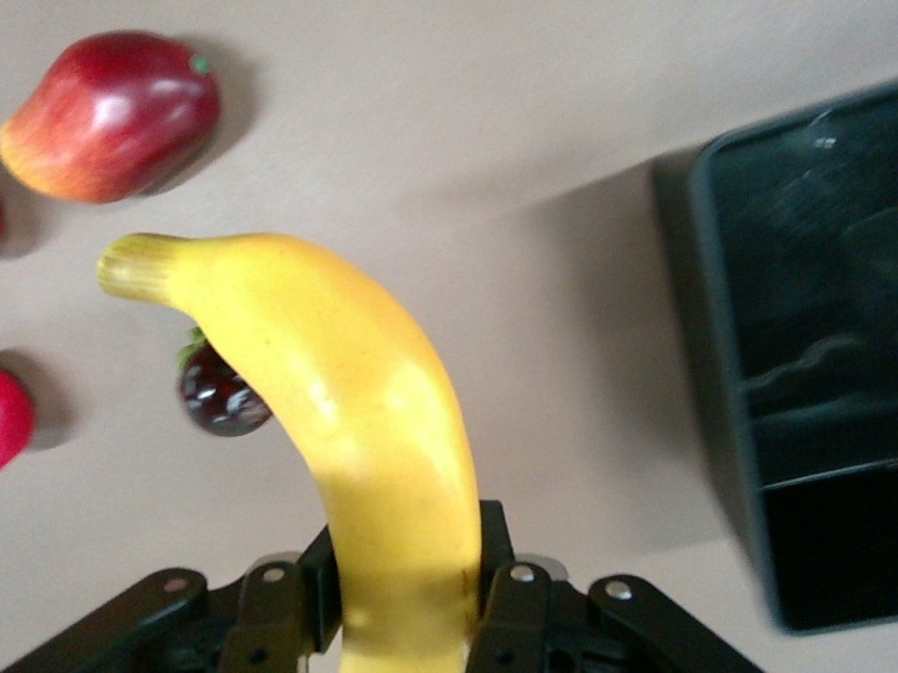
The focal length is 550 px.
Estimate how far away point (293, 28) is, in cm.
28.3
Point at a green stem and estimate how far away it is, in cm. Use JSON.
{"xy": [192, 345], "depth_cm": 31.4}
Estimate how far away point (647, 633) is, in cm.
9.6
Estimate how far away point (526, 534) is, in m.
0.379
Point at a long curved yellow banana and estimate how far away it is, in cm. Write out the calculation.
Pixel: (352, 450)
Endpoints: (219, 238), (466, 638)
Size in the image = √((466 - 219)² + (638 - 238)²) = 470 px
True size ≈ 10.7 cm
Distance from the camera = focal length · true size / size in the image = 550 · 10.7 / 470 = 12.5 cm
